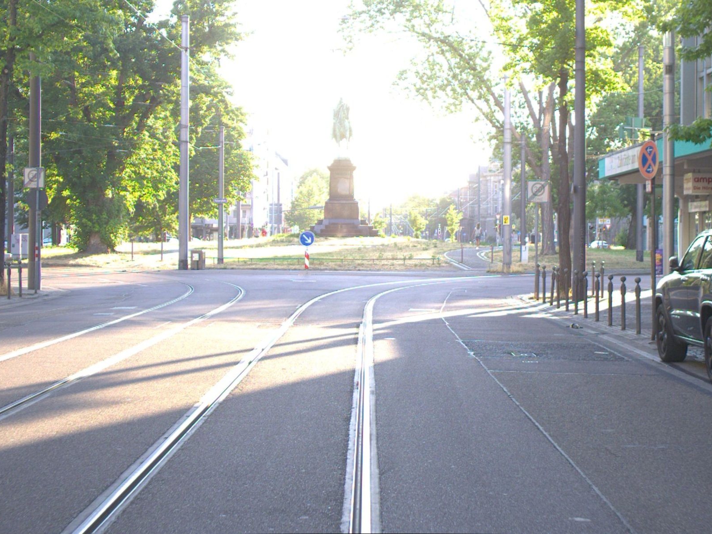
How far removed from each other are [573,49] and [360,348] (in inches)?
765

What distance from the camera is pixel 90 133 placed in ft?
249

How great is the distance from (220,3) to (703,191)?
42209 mm

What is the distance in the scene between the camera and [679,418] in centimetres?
1361

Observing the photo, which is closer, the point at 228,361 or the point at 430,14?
the point at 228,361

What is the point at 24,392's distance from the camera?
49.3 ft

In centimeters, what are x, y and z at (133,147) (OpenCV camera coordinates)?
(-1150, -612, 7876)

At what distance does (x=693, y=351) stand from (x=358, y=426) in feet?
26.8

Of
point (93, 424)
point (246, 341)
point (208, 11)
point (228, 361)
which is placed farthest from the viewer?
point (208, 11)

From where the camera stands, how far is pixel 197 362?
1886 cm

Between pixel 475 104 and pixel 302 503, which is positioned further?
pixel 475 104

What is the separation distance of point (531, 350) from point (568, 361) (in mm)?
1491

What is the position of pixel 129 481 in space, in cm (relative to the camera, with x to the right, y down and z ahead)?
(-143, 135, 967)

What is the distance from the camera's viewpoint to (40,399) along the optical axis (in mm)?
14542

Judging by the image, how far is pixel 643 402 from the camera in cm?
1489

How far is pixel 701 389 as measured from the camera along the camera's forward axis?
54.7 ft

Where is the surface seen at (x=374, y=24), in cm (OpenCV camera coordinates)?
(92, -1202, 7609)

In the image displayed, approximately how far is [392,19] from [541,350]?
57.1m

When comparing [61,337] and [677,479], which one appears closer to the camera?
[677,479]

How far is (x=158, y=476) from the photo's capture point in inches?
399

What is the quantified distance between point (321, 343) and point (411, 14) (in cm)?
5869

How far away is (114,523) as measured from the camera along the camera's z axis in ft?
27.9

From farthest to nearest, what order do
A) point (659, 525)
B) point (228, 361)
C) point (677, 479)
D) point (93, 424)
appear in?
point (228, 361) → point (93, 424) → point (677, 479) → point (659, 525)
